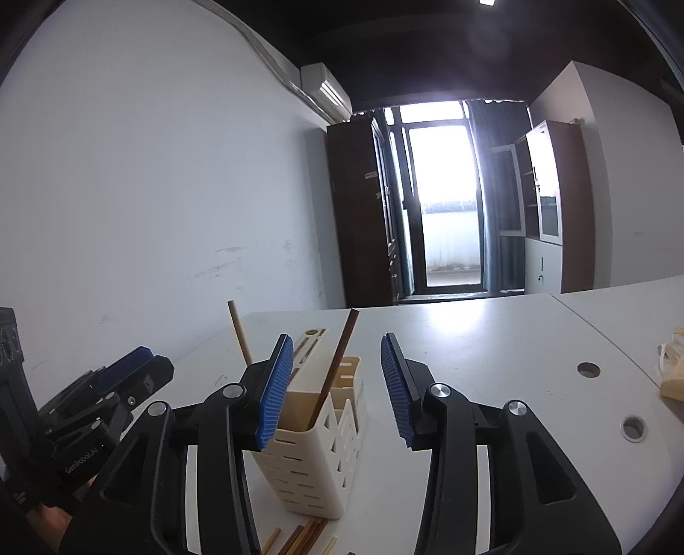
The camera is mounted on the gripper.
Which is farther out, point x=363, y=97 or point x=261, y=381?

point x=363, y=97

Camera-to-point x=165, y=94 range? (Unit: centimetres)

57.4

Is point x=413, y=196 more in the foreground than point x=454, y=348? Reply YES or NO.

NO

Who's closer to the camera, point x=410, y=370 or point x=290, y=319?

point x=410, y=370

